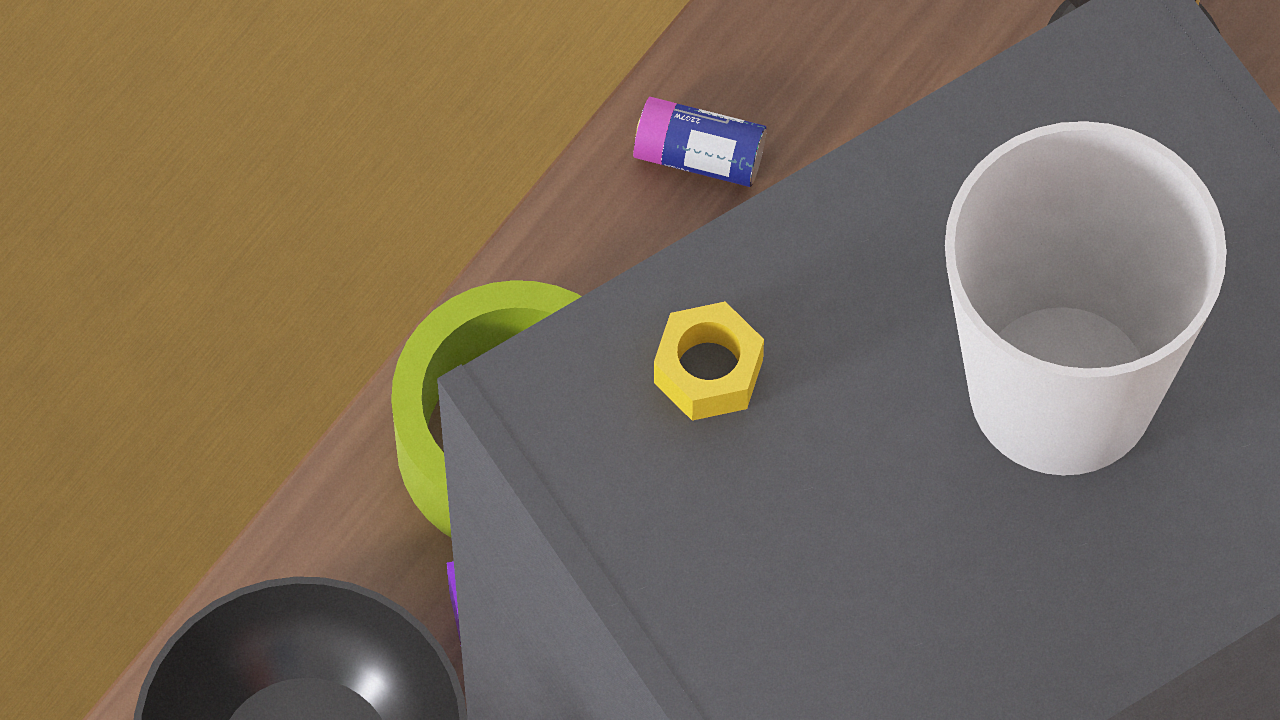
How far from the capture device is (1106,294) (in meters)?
1.893

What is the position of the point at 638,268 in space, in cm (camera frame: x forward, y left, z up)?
(191.8, 0.1, 3.0)

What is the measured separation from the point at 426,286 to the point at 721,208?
88.8cm

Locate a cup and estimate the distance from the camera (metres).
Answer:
(1079, 289), 1.897 metres

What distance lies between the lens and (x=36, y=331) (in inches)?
127.43

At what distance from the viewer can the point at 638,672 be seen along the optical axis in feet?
6.105

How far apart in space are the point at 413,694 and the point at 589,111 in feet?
3.463

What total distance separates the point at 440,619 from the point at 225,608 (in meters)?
0.090

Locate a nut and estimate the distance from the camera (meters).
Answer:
[708, 330], 1.898 meters

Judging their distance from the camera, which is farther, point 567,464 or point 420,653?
point 420,653

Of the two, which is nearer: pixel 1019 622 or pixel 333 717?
pixel 1019 622

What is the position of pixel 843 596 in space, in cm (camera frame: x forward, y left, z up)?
(187.1, -6.6, -7.7)

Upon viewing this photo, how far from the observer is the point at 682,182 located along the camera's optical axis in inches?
93.60

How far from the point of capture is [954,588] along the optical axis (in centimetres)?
187.2

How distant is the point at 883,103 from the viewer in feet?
7.847

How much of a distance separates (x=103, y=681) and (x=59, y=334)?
0.687ft

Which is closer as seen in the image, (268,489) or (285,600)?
(285,600)

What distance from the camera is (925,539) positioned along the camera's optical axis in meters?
1.879

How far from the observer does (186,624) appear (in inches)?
89.05
